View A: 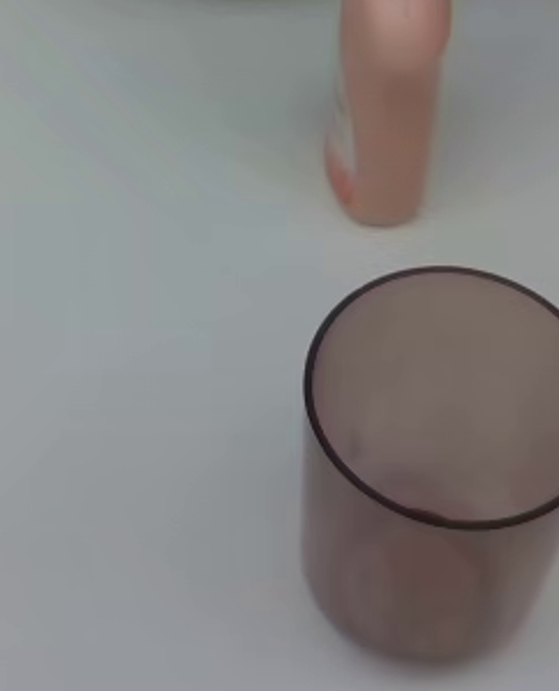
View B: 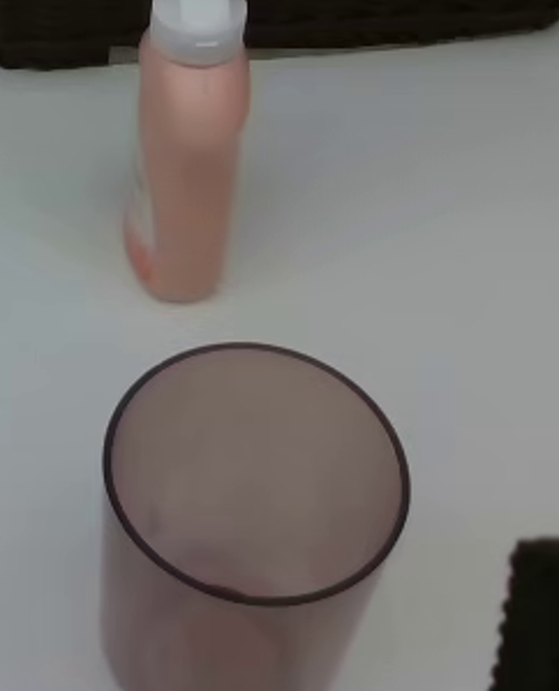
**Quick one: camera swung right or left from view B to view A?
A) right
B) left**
B

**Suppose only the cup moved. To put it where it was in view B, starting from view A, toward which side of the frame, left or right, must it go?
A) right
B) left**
B

